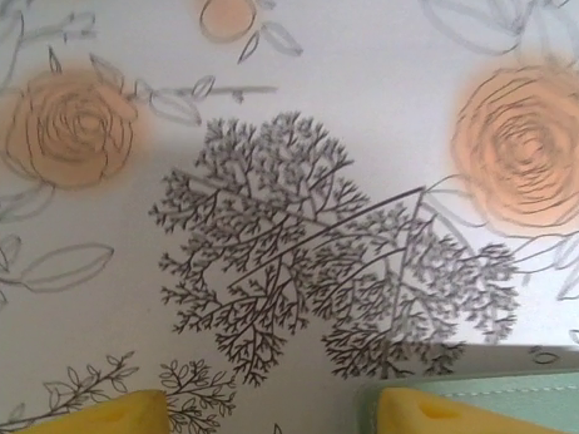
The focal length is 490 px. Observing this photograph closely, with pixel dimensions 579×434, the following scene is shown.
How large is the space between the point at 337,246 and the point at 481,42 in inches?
2.35

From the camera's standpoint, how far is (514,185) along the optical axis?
118mm

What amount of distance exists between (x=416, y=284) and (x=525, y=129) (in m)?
0.045

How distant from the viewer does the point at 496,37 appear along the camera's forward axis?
11.9 centimetres

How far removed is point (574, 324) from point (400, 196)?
52 millimetres

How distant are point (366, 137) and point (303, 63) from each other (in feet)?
0.073

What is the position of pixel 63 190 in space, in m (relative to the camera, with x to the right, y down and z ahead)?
(-0.050, -0.006, 0.105)

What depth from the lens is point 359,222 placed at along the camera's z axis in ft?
0.369

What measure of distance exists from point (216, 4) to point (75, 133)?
4.3cm

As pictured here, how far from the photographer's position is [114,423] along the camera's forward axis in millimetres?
72

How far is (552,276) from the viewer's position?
0.386ft

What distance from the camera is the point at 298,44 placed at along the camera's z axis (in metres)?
0.113

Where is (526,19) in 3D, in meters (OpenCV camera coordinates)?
(0.057, -0.047, 0.120)

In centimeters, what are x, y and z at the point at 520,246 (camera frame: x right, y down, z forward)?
(5.4, 0.7, 11.7)

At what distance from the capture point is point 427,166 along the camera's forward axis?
4.53 inches

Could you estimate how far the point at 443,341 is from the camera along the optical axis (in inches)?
4.47

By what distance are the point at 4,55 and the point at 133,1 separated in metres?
0.031

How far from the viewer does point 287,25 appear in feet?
0.370
